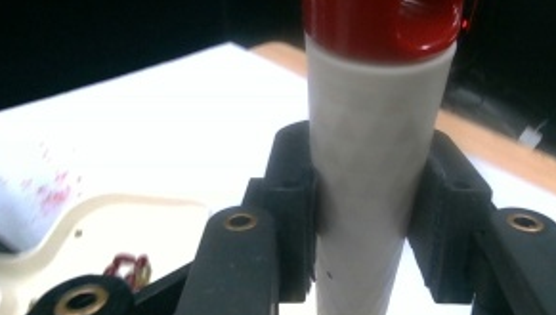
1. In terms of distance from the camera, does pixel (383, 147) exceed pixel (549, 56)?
No.
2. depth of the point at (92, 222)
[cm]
35.4
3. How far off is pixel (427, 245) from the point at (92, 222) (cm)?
32.8
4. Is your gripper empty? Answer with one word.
No
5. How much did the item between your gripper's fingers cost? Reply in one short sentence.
I can't tell its price from the photo.
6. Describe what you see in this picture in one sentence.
A black gripper holds an upright white cylindrical object with a red top, above a white surface with a cream-coloured tray at the left.
